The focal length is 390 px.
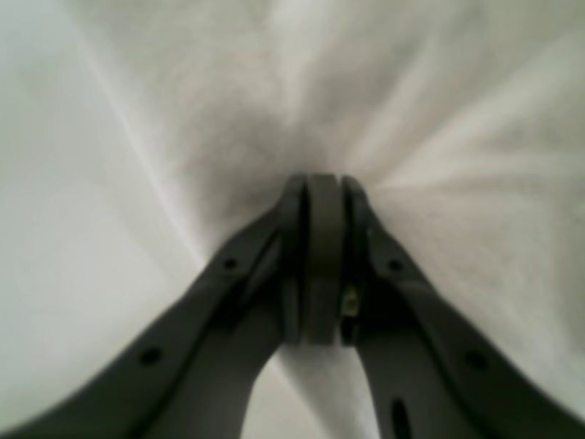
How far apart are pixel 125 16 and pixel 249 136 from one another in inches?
2.22

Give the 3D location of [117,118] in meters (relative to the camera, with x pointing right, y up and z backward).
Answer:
(-0.055, 0.032, -0.129)

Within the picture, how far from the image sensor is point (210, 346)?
0.222ft

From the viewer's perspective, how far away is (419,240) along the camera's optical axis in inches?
4.72

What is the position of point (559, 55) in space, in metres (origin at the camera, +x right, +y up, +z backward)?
(0.083, 0.051, -0.117)

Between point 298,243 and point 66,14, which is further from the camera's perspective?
point 66,14

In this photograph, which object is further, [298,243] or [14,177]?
[14,177]

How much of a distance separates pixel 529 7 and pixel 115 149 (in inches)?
5.40

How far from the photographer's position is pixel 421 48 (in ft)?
0.40

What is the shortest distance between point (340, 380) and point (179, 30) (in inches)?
4.67

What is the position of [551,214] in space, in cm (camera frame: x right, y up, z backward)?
(8.0, 0.1, -11.6)

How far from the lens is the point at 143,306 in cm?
12.5

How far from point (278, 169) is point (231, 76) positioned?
33 mm

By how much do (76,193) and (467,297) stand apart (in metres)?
0.13

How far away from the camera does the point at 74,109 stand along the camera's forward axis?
132 millimetres

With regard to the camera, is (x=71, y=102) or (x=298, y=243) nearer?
(x=298, y=243)

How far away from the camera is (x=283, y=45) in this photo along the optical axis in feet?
0.41

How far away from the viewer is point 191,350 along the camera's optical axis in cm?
6.3

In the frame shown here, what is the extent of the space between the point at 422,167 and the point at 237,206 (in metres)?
0.06

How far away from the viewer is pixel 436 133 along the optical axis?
4.75 inches

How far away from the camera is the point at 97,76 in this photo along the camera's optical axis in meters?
0.13
